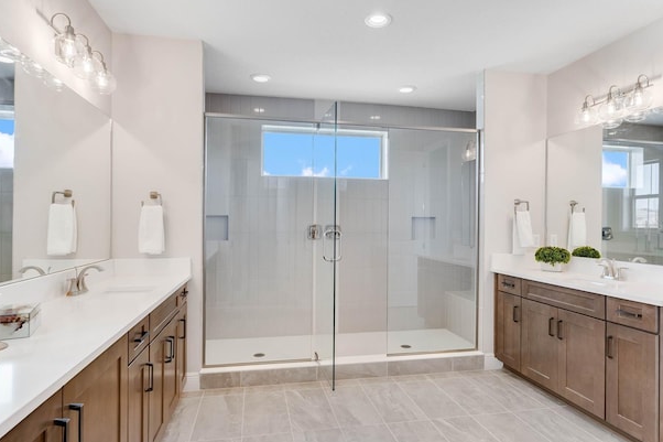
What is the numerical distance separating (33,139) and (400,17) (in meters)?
2.23

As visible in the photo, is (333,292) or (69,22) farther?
(333,292)

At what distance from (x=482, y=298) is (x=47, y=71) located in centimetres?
346

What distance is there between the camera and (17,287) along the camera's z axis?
5.48 feet

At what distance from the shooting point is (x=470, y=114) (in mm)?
4591

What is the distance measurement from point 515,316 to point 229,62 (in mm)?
3177

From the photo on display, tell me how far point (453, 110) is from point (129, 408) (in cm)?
434

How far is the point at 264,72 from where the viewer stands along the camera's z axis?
3.36m

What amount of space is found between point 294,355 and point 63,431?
233 cm

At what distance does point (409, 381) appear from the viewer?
2.99 m

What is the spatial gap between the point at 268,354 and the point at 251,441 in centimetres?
110

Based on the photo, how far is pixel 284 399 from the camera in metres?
2.65

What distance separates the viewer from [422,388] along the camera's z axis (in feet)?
9.38

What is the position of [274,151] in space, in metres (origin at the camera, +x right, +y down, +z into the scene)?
(-0.51, -0.63, 3.38)

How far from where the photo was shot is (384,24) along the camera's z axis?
2564 mm

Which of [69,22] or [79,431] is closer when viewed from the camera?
[79,431]

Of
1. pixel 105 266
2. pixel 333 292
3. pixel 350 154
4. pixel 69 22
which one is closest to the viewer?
pixel 69 22

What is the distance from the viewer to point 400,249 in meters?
3.69

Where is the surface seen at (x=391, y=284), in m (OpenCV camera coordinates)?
(0.61, 0.65, 3.75)

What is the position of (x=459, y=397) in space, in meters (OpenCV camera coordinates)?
(0.94, 1.29, 2.71)

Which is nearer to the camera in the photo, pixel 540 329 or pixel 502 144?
pixel 540 329

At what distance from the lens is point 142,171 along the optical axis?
2.73 m

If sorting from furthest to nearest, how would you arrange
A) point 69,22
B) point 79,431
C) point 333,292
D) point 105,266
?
point 333,292 > point 105,266 > point 69,22 > point 79,431
